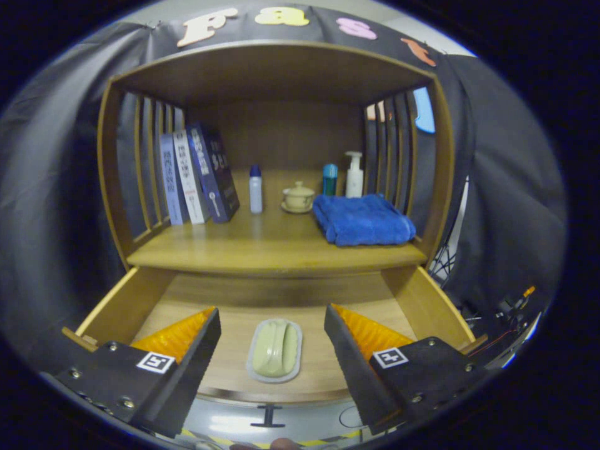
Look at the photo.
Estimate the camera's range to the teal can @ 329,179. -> 504 millimeters
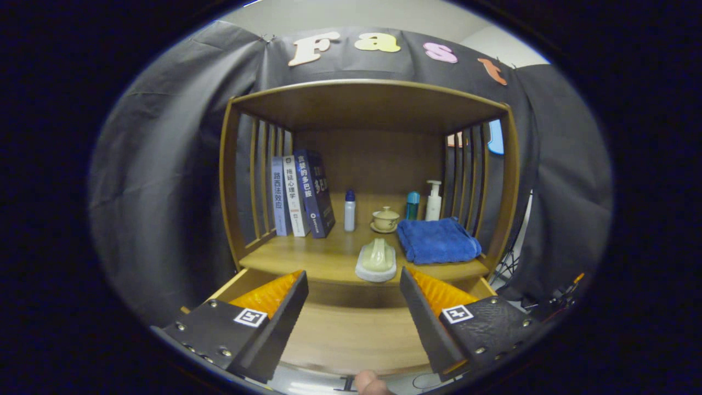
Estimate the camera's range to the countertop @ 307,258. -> 369 millimeters
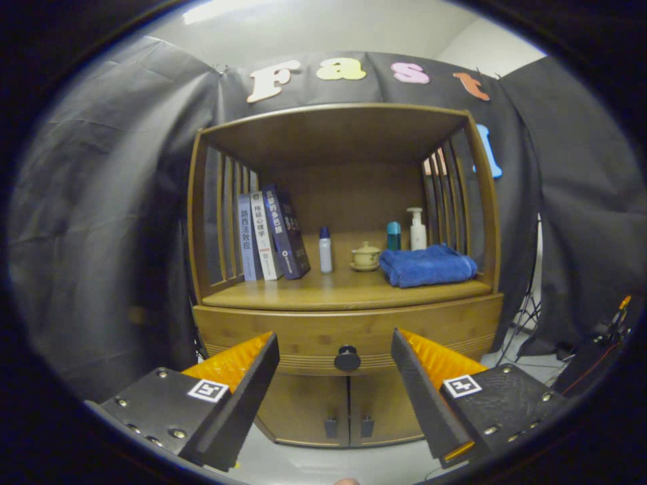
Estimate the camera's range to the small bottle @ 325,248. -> 589 millimeters
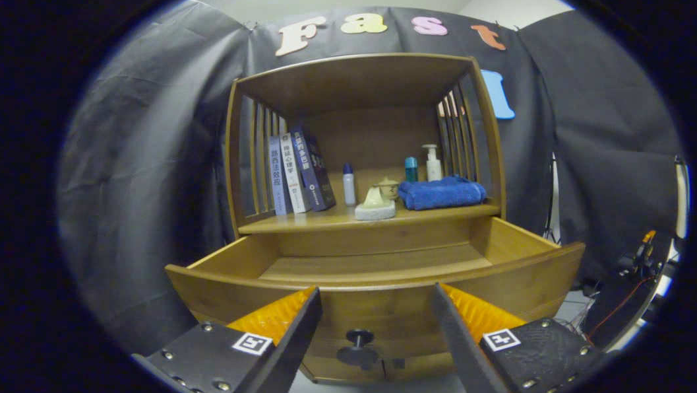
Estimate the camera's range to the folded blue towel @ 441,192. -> 409 millimeters
